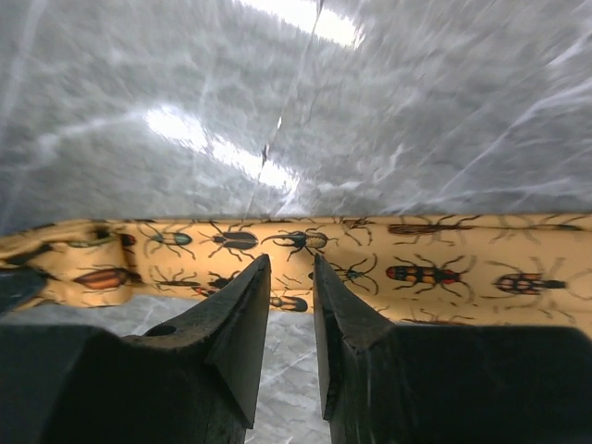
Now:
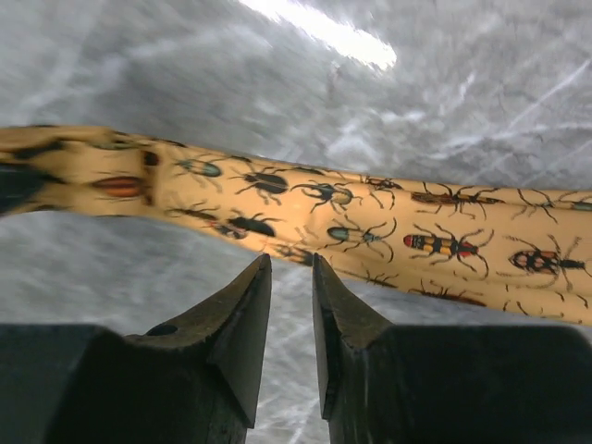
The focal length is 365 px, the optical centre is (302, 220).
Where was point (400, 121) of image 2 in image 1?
[336, 190]
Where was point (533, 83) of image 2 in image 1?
[458, 152]
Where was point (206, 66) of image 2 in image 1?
[140, 142]
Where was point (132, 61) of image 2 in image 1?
[65, 138]
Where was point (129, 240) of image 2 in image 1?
hidden
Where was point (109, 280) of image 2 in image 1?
hidden
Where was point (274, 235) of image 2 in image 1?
hidden
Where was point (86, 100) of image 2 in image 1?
[24, 176]
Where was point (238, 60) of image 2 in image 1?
[171, 136]
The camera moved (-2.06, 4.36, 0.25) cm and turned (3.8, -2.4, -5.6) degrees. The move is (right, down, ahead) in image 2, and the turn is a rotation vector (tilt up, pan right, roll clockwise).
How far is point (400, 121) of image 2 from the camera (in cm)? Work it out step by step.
In image 1: (336, 190)
Lens distortion: small
With the camera's turn undone = (336, 190) rotated by (-3.8, 2.4, 5.6) degrees = (353, 218)
Parallax in y = 218 - 121 = 97 px
Pixels from centre = 218 - 220 = -2 px
Depth = (focal length * move down - pixels from centre * move ahead) / parallax = (365 * 4.36 - (-2) * 0.25) / 97 = (1591.4 - (-0.5)) / 97 = 1591.9 / 97 = 16.4 cm
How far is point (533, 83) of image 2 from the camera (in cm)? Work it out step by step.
In image 1: (458, 152)
Lens distortion: small
With the camera's turn undone = (458, 152) rotated by (-3.8, 2.4, 5.6) degrees = (480, 192)
Parallax in y = 192 - 83 = 109 px
Pixels from centre = 192 - 220 = -28 px
Depth = (focal length * move down - pixels from centre * move ahead) / parallax = (365 * 4.36 - (-28) * 0.25) / 109 = (1591.4 - (-7)) / 109 = 1598.4 / 109 = 14.7 cm
